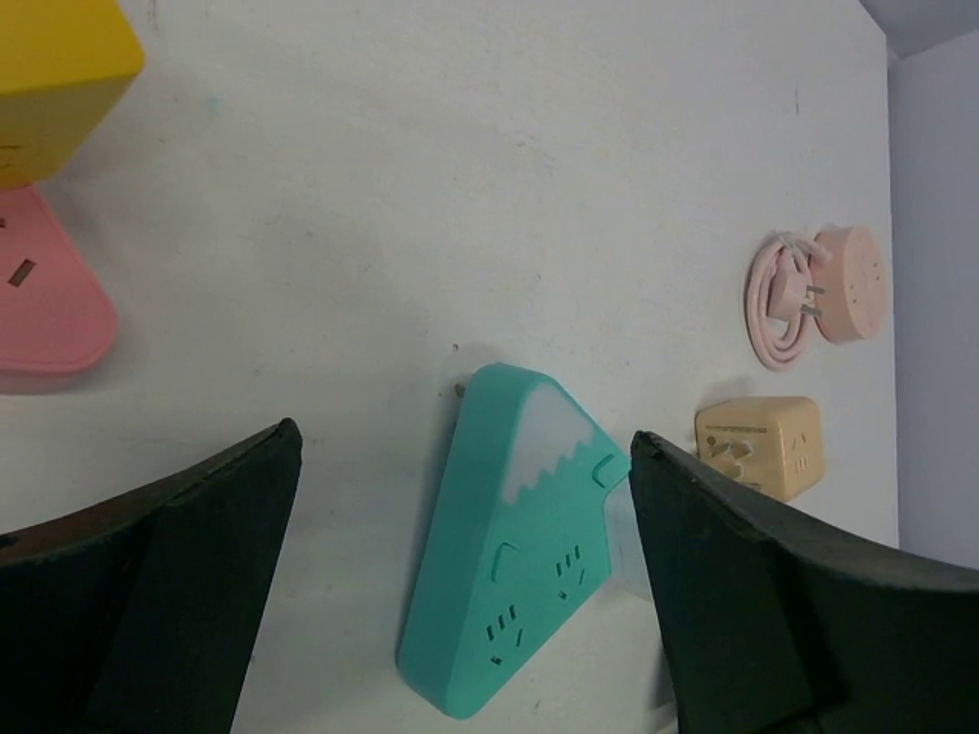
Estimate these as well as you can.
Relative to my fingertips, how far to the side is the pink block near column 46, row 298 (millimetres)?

103 millimetres left

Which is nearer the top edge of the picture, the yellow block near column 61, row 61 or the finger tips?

the yellow block near column 61, row 61

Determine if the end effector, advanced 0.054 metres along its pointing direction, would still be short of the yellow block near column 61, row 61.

no

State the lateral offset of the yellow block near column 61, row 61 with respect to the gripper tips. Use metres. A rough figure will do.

0.07 metres left

